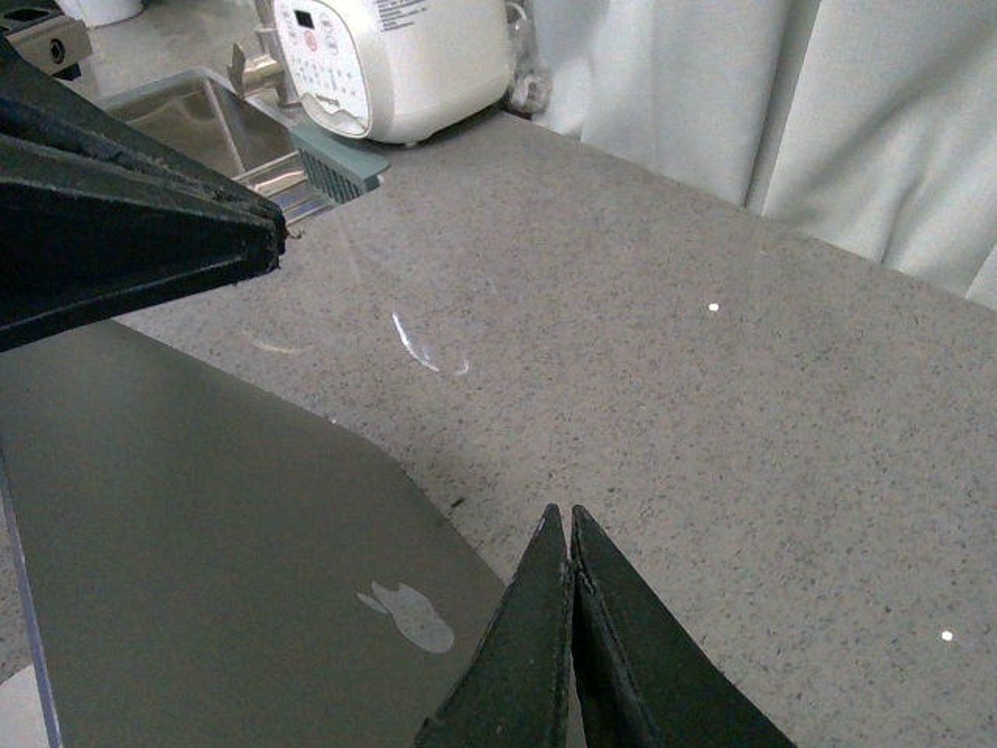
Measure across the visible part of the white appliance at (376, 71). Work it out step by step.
Actual size ≈ 23.8 cm
Edges: (288, 71), (511, 71)
Size in the image = 511 - 288 = 223 px
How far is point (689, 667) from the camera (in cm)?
6.7
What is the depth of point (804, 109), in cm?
42.9
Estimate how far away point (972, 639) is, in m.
0.26
